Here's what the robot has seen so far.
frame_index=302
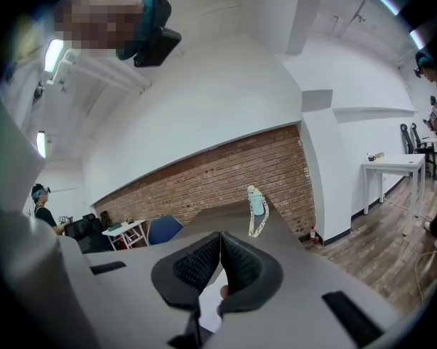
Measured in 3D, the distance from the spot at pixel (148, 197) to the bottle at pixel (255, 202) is 1.77 meters.
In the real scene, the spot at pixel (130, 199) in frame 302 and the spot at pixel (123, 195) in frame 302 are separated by 0.26 meters, point to point.
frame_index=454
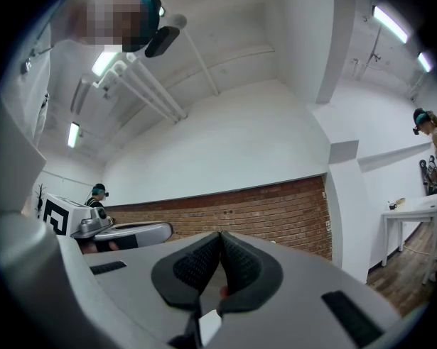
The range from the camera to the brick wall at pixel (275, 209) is 1.11 meters.
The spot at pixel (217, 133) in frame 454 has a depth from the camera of 1.50 meters.
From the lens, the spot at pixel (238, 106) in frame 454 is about 1.52 meters away.
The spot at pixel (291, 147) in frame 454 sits 1.08 meters from the camera.
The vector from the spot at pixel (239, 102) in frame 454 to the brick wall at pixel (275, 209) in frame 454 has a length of 1.63 meters.
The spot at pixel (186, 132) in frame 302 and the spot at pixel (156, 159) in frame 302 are 0.59 meters apart.
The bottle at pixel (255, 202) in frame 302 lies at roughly 0.77 meters from the camera.
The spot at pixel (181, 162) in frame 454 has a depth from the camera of 1.59 meters.
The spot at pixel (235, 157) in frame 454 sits 1.29 meters from the camera.
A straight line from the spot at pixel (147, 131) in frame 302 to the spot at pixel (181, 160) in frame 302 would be 0.72 meters long.
